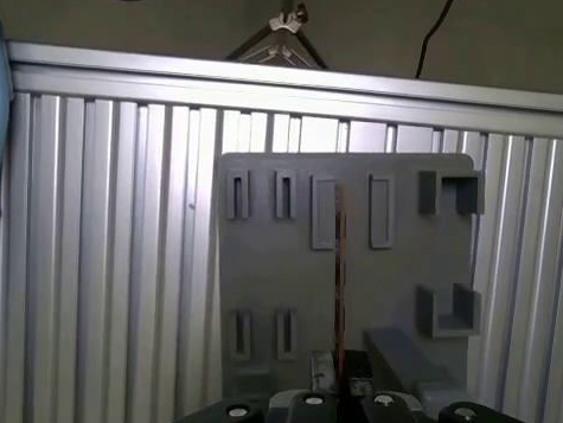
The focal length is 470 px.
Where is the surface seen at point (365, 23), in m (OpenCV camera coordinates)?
(0.212, -0.474, 1.179)

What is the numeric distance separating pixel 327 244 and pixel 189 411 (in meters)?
0.179

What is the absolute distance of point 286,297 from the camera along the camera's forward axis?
0.376m

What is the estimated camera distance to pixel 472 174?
342 millimetres

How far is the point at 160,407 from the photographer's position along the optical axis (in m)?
0.383

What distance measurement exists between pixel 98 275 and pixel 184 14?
0.960m

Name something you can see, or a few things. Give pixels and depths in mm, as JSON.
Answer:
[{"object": "flat grey plastic fixture plate", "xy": [275, 270], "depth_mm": 373}]

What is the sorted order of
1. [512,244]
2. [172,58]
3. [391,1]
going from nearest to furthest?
1. [172,58]
2. [512,244]
3. [391,1]

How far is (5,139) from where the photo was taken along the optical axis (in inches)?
13.40

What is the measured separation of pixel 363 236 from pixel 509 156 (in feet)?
0.468

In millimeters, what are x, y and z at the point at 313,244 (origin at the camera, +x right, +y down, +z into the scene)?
(25, 26, 366)

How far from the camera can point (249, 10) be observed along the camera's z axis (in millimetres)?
1169

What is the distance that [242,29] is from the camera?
3.845 feet

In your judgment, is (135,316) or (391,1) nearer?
(135,316)

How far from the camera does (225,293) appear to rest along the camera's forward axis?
37.3 cm

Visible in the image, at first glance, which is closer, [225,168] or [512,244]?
[225,168]

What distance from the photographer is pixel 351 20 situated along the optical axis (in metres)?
1.177

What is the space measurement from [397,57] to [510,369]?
95.9 cm
